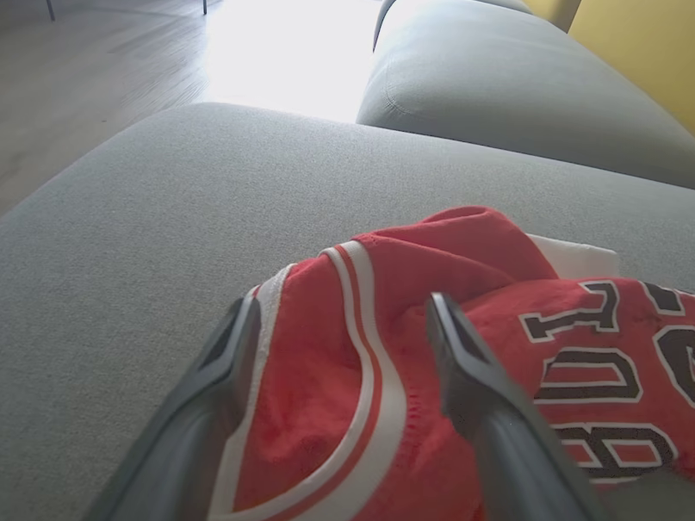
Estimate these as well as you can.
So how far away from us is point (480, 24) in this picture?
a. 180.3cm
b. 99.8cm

b. 99.8cm

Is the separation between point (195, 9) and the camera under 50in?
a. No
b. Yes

a. No

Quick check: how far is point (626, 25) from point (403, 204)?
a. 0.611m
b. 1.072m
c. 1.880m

b. 1.072m

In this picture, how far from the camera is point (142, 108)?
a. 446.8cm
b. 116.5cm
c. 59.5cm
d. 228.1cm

b. 116.5cm

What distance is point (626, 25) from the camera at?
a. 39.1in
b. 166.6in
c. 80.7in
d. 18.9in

a. 39.1in

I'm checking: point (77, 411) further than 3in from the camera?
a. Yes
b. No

a. Yes

